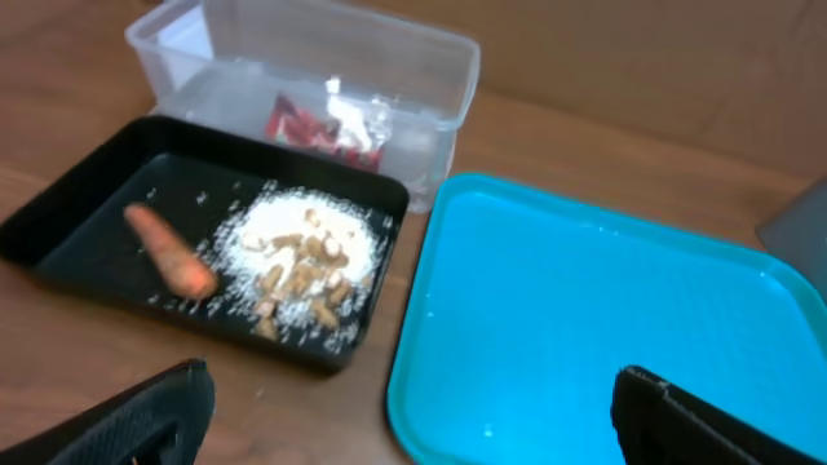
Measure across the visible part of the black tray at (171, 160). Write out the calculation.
True size ≈ 26.6 cm
Edge pixels: (58, 181), (382, 282)
Size in pixels = √((382 - 58)² + (282 - 181)²) = 339 px
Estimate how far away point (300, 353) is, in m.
0.281
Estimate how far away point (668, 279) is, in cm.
42.8
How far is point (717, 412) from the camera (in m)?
0.070
